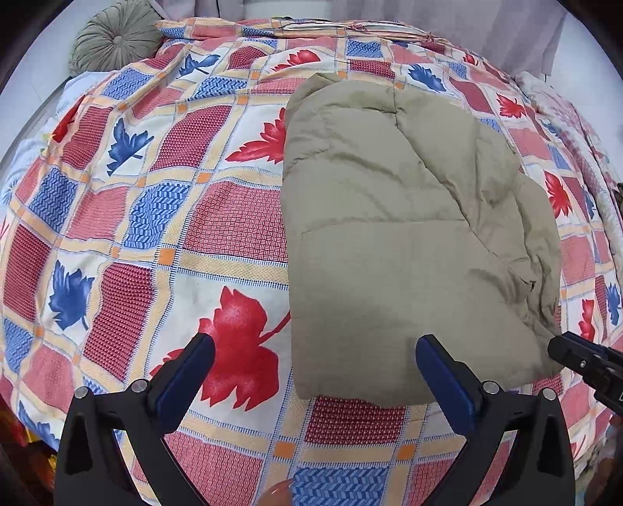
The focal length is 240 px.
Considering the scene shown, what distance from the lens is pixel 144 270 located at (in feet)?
0.746

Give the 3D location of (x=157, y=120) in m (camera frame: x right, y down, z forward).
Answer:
(-0.295, -0.274, 0.320)

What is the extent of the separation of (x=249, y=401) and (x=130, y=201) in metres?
0.317

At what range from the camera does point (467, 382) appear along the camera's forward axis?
6.9 cm

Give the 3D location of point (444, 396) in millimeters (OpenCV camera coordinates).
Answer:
(53, 53, 77)

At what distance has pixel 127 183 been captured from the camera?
28.0 cm

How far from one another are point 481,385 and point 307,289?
123mm

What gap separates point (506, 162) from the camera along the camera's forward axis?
0.504 feet

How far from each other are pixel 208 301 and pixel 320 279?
143 mm

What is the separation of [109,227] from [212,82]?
336 millimetres

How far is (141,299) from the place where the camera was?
0.745 feet

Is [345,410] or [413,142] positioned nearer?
[413,142]

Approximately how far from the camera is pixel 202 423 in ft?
0.611

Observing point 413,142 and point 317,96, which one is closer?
point 413,142

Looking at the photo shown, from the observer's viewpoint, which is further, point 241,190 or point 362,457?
point 241,190

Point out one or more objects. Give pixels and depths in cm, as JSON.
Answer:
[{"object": "leaf-print bedspread", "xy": [155, 217], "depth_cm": 25.3}, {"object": "khaki padded jacket", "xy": [405, 241], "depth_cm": 15.3}]

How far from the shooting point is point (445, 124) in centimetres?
16.9

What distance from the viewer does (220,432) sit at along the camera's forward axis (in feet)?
0.606
